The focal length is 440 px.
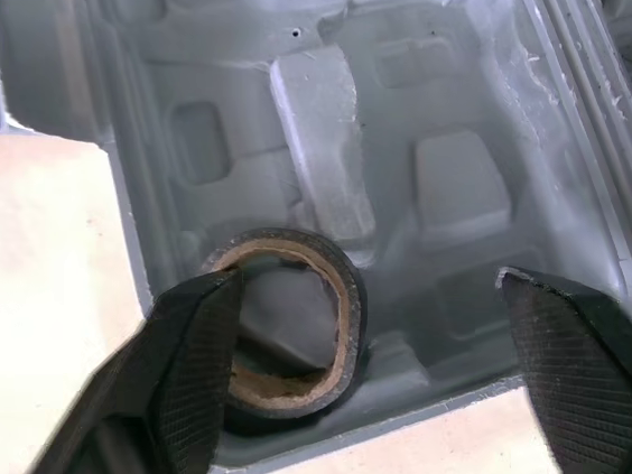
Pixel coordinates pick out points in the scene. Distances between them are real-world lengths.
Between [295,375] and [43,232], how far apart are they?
7.4 cm

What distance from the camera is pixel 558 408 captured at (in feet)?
0.25

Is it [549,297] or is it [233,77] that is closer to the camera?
[549,297]

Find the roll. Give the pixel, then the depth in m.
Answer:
(294,327), 0.105 m

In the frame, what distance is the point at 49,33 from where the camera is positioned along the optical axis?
10.1cm

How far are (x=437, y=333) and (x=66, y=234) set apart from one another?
9.9 centimetres

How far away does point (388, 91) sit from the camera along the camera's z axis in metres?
0.13

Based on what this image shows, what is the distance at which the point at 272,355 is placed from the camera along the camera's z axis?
105 mm

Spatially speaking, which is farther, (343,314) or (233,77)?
(233,77)

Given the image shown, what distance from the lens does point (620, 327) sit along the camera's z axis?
69mm

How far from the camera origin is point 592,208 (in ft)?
0.37

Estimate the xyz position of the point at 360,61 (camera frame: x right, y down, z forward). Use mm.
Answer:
(13, -51, 129)

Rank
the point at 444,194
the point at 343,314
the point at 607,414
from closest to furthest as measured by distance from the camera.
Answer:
the point at 607,414 < the point at 343,314 < the point at 444,194

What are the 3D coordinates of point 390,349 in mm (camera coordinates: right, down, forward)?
(18, 27, 106)

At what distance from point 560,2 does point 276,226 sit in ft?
0.33

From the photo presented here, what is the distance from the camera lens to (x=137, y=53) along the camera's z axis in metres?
0.12

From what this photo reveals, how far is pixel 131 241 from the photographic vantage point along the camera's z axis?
97 mm
